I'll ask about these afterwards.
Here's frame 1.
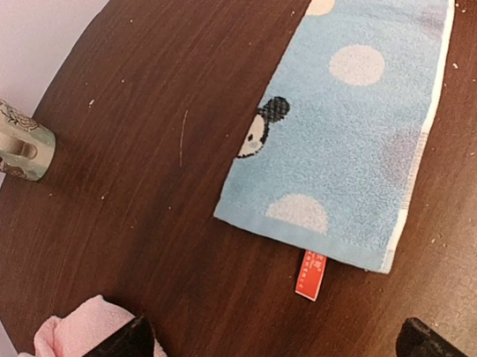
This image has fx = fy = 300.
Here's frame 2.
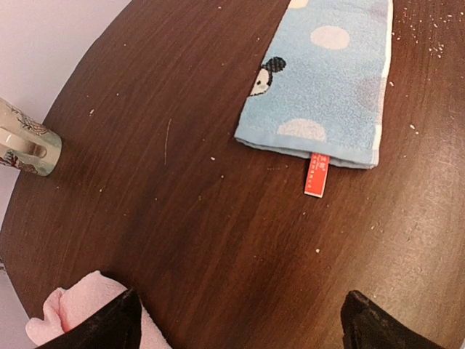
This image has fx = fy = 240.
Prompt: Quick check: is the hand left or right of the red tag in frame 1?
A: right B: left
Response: B

